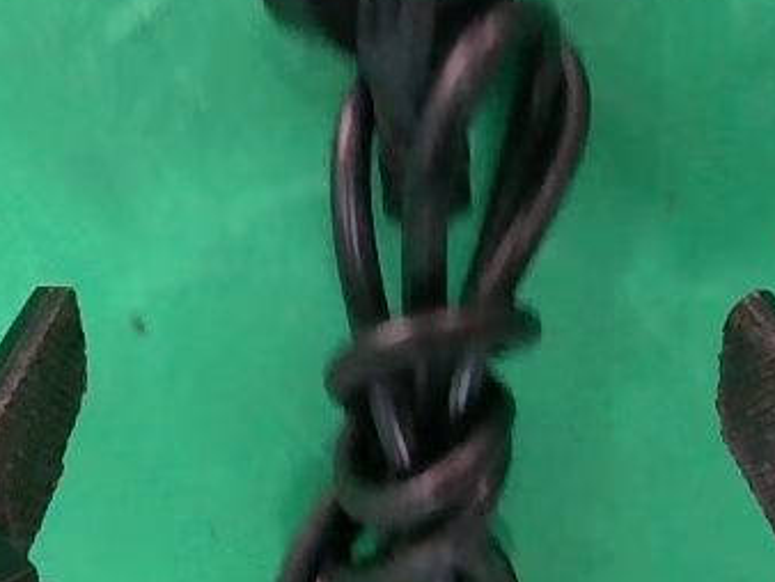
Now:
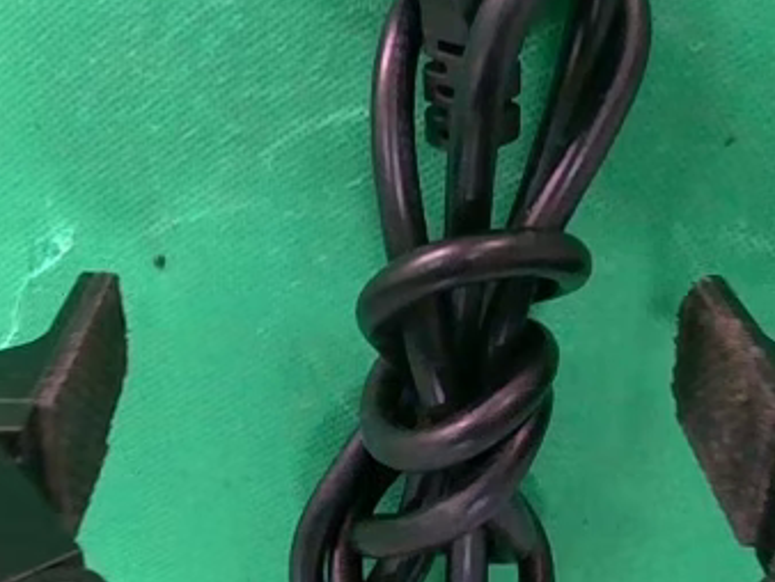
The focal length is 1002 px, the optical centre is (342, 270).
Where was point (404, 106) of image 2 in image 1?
[361, 183]
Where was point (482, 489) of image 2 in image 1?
[449, 541]
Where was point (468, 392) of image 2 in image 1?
[431, 453]
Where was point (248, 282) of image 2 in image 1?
[224, 341]
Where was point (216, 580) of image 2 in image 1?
out of view
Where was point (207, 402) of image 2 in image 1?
[189, 452]
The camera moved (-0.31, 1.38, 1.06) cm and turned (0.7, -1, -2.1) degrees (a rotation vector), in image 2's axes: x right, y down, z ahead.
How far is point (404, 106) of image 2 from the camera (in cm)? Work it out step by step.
Same point in image 1: (361, 183)
Lens distortion: small
With the camera's turn undone = (361, 183) rotated by (-0.7, 1, 2.1) degrees = (381, 196)
Parallax in y = 196 - 106 = 90 px
Pixels from centre = 196 - 270 = -74 px
Depth = (focal length * move down - pixels from centre * move ahead) / parallax = (1002 * 1.38 - (-74) * 1.06) / 90 = (1382.76 - (-78.44)) / 90 = 1461.2 / 90 = 16.2 cm
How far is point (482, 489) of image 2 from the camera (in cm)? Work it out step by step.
Same point in image 1: (449, 541)
Lens distortion: small
With the camera's turn undone = (449, 541) rotated by (-0.7, 1, 2.1) degrees = (457, 559)
Parallax in y = 559 - 489 = 70 px
Pixels from centre = 559 - 270 = 289 px
Depth = (focal length * move down - pixels from centre * move ahead) / parallax = (1002 * 1.38 - 289 * 1.06) / 70 = (1382.76 - 306.34) / 70 = 1076.42 / 70 = 15.4 cm
